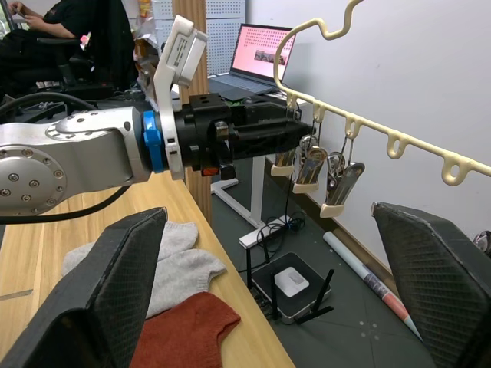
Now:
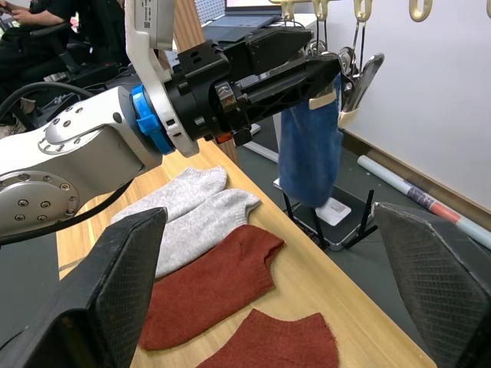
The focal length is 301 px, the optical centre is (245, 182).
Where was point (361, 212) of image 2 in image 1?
[318, 289]
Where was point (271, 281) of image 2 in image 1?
[219, 362]
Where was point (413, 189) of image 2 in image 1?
[370, 275]
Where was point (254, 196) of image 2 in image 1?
[220, 262]
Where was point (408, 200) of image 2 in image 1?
[364, 285]
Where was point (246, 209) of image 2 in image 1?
[210, 275]
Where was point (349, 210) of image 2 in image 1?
[307, 284]
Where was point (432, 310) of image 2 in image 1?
on the gripper
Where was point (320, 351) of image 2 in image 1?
out of view
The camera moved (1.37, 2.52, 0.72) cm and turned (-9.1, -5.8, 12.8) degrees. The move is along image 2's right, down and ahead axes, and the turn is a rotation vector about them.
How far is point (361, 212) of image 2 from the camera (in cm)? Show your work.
In image 1: (318, 289)
Lens distortion: small
Corrected for the turn = (318, 289) rotated by (9.1, 5.8, -12.8) degrees = (364, 219)
Shift in y = 219 − 212 = 7 px, too small to triangulate
Depth by eye ≈ 109.1 cm
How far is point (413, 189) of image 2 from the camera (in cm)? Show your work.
In image 1: (370, 275)
Lens distortion: small
Corrected for the turn = (370, 275) rotated by (9.1, 5.8, -12.8) degrees = (416, 195)
Shift in y = 195 − 189 = 6 px, too small to triangulate
Depth by eye ≈ 114.2 cm
